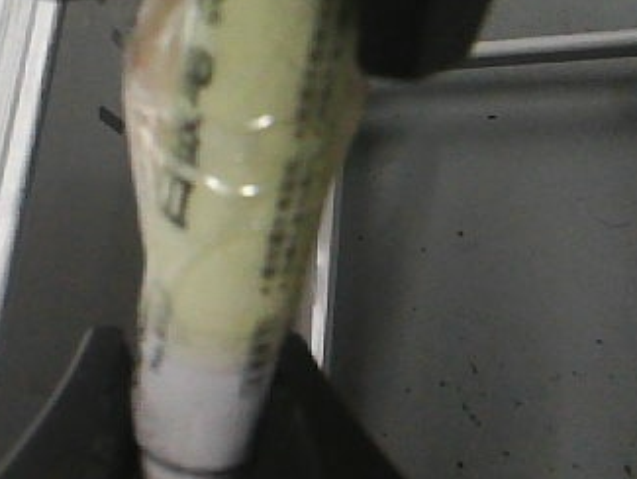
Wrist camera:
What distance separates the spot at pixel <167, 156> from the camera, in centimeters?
about 8.9 cm
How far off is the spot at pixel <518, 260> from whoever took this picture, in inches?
about 44.8 in
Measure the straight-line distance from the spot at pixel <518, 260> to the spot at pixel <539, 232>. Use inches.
about 1.6 in
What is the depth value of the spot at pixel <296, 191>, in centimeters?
about 9.0 cm
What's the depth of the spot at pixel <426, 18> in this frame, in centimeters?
about 7.5 cm
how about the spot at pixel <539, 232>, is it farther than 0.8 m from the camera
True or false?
true
